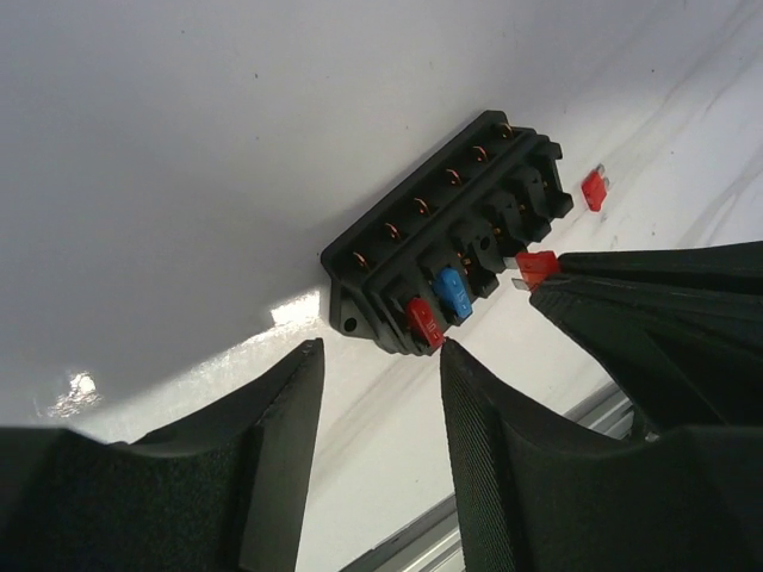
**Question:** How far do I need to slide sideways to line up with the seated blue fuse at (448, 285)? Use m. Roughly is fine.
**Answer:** right 0.03

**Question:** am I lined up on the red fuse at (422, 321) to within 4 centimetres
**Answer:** Yes

